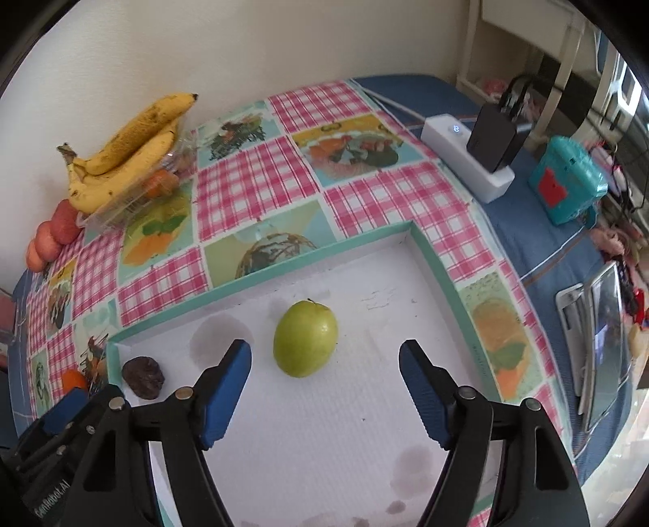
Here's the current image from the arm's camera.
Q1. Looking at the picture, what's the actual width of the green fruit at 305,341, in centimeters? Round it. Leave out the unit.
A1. 4

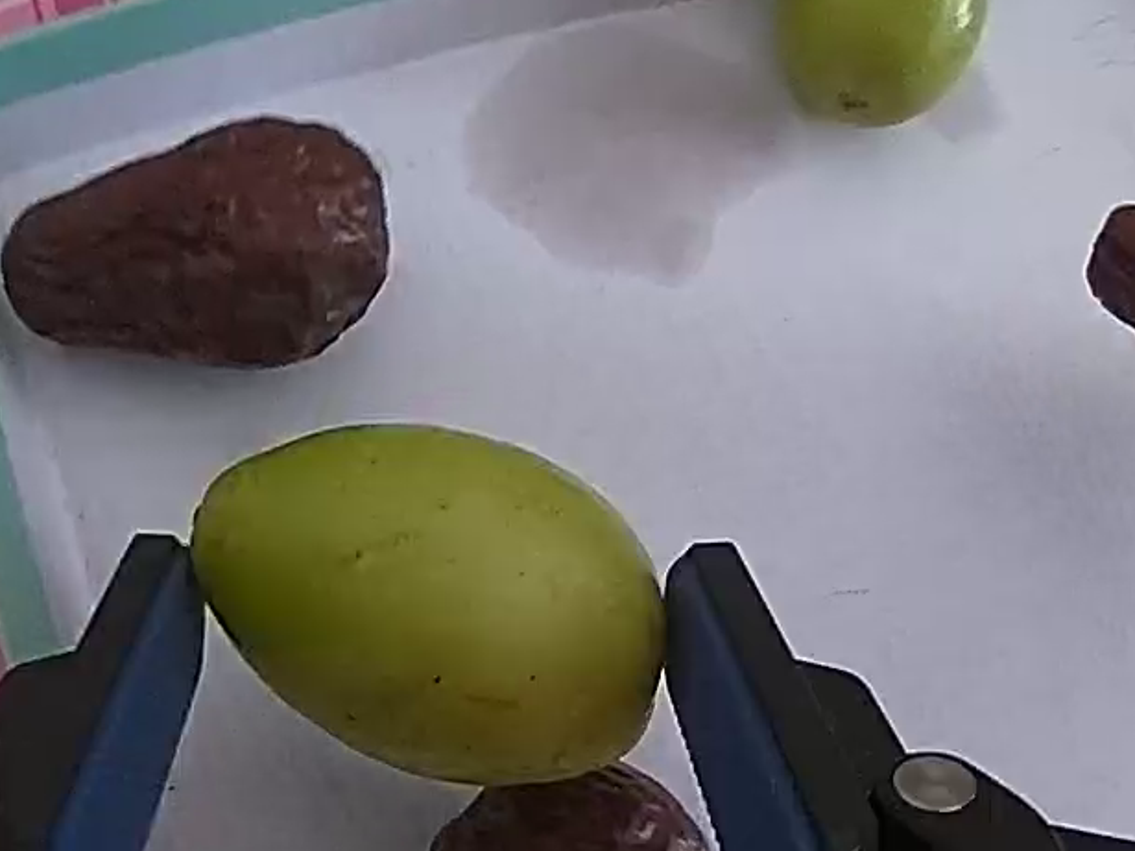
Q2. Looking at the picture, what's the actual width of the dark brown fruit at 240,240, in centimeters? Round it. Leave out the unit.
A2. 3

